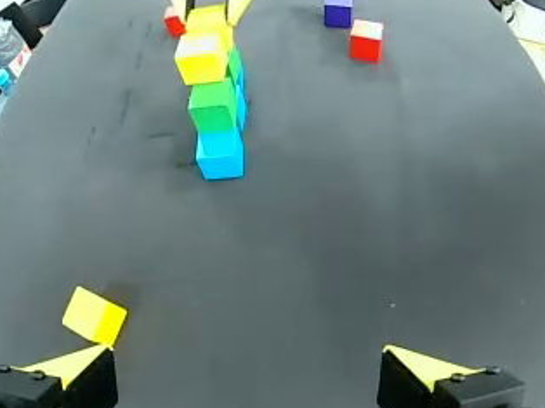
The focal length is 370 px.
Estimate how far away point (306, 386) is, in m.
0.215
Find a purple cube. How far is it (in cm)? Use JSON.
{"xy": [339, 2], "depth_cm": 33.6}
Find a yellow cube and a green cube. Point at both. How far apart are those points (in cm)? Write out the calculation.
Yellow cube: pixel (200, 54), depth ≈ 23.8 cm
Green cube: pixel (212, 106), depth ≈ 25.3 cm
Offset in the image plane ≈ 3.6 cm
Depth offset = 25.3 - 23.8 = 1.5 cm
Straight-line distance = √(offset in the image plane² + depth offset²) = √(3.6² + 1.5²) = 3.9 cm
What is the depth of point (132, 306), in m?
0.259
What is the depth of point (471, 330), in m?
0.208
